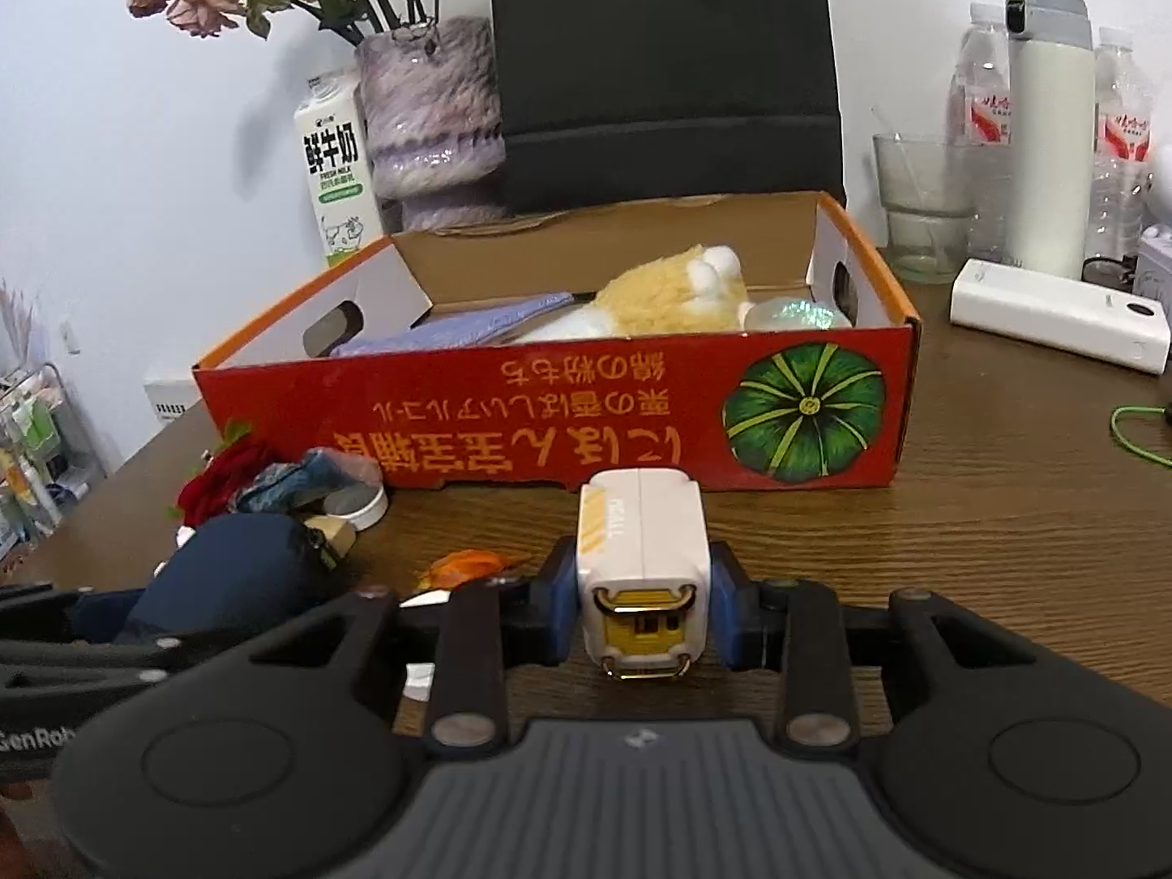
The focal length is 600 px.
- Which is nearer to bumping into the bottom border of the picture: the vase or the white charger?
- the white charger
- To move the view from the white charger over to the vase, should the frame pan left or right?
- left
- Between the claim that the white charger is further left than the vase and the claim that the vase is further left than the white charger, which is correct, the first claim or the second claim?
- the second claim
